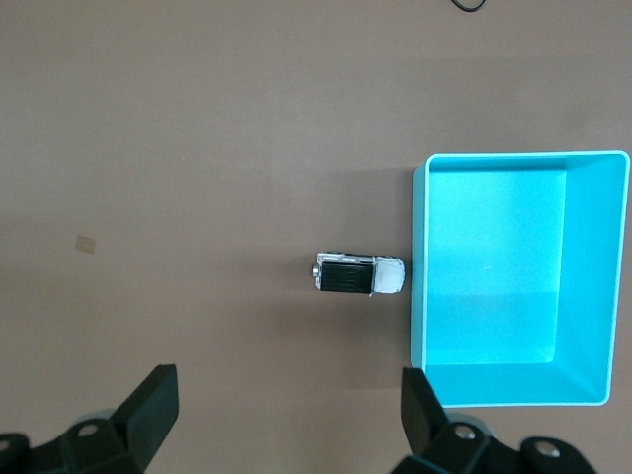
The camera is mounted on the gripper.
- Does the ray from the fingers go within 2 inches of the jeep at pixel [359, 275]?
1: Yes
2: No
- 2
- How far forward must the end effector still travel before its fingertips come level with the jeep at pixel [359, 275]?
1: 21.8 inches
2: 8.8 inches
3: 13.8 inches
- 3
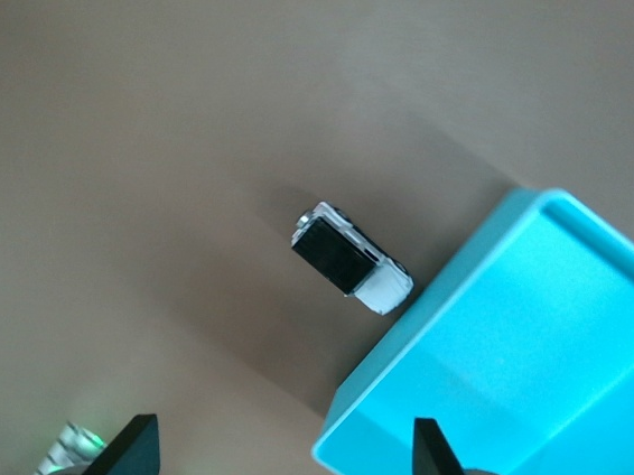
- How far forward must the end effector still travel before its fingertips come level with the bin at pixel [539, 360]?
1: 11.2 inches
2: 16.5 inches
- 1
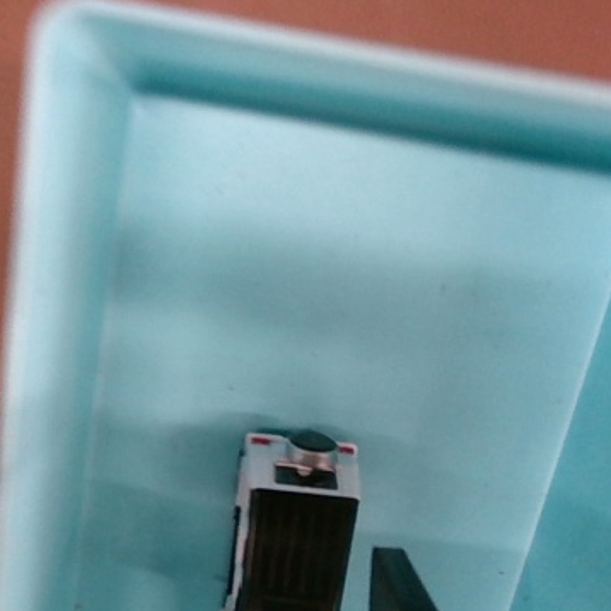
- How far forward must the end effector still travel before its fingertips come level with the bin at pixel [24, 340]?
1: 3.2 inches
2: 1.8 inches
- 2
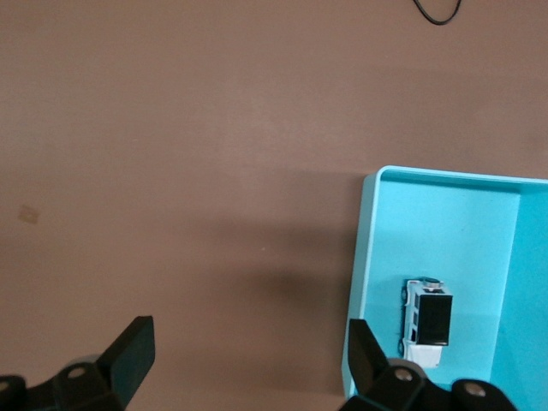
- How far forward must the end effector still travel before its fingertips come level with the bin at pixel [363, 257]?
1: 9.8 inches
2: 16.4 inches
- 1
